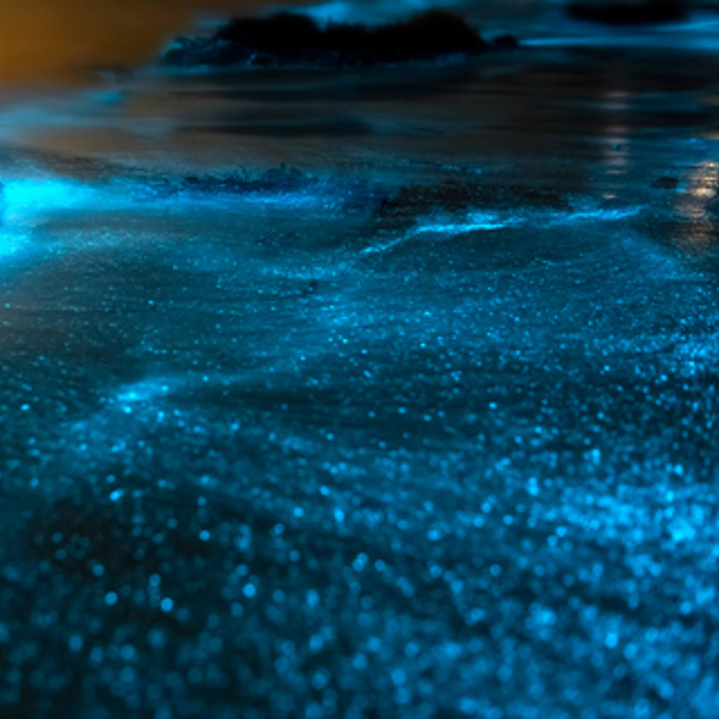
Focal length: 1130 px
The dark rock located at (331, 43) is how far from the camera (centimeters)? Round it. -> 466 centimeters
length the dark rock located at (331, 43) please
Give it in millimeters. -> 1450 millimeters
